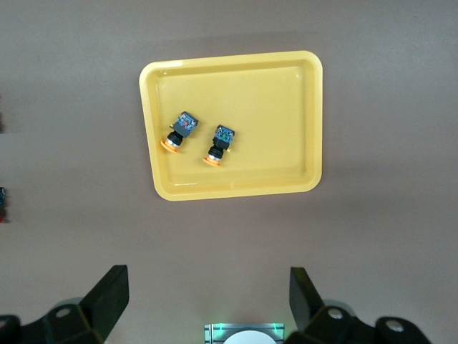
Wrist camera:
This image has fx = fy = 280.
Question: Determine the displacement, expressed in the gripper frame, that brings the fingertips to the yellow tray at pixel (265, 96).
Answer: 8.0 cm to the right / 16.3 cm up / 38.8 cm forward

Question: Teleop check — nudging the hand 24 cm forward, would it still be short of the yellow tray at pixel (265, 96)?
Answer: yes

